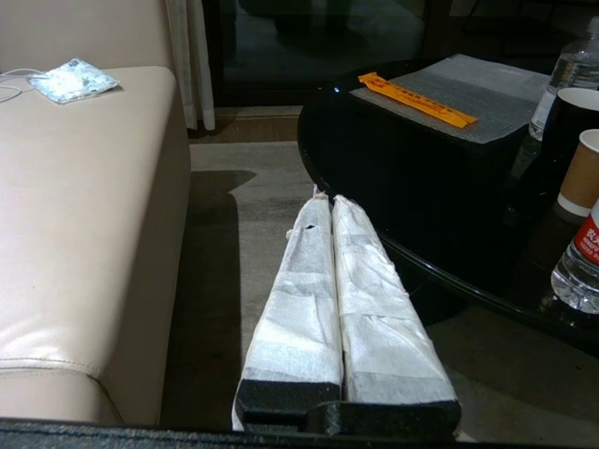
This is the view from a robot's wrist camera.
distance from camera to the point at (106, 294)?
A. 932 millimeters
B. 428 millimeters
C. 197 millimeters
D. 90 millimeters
B
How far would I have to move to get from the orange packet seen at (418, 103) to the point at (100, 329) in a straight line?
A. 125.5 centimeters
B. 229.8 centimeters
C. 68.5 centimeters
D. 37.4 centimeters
C
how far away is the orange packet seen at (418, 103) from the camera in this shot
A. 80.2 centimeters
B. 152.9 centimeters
A
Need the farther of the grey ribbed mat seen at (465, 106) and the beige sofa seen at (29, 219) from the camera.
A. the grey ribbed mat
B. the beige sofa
A
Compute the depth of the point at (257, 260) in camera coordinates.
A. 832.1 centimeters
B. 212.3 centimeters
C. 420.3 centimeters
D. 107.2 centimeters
D
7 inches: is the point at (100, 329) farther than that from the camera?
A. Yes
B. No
A
